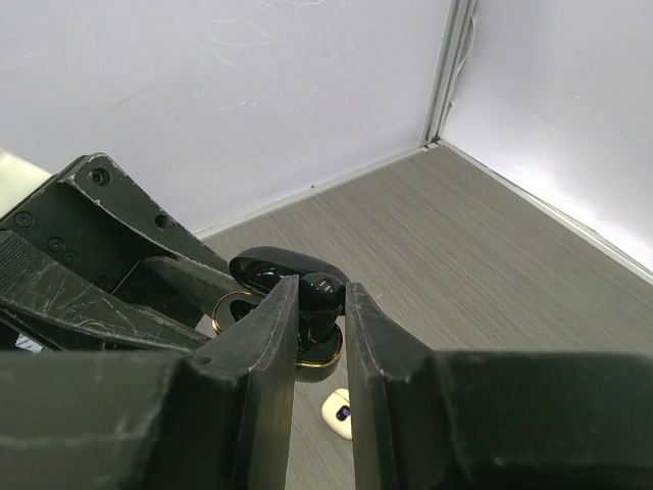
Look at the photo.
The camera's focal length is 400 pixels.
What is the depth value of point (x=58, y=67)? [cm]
Roughly 46.5 cm
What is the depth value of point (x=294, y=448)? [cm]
Roughly 43.7 cm
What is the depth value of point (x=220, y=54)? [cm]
Roughly 55.8 cm
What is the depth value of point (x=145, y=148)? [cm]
Roughly 58.1 cm
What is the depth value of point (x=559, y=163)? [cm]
Roughly 71.4 cm
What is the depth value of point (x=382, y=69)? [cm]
Roughly 73.3 cm
